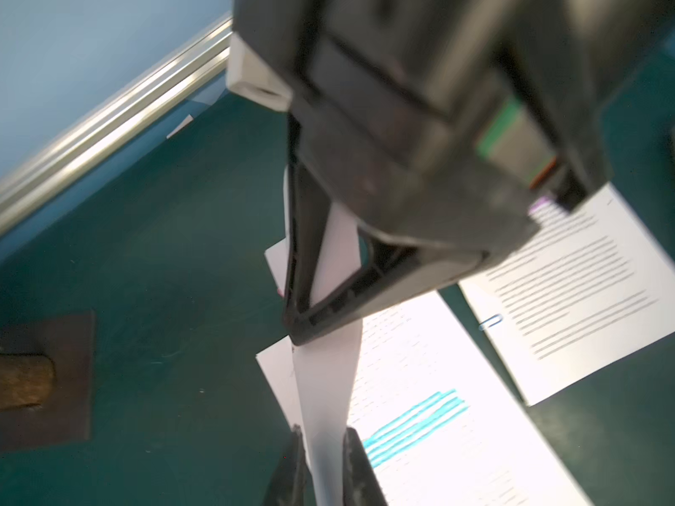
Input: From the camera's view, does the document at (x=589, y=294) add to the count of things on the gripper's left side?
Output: No
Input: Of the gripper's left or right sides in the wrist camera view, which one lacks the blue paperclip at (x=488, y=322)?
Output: Left
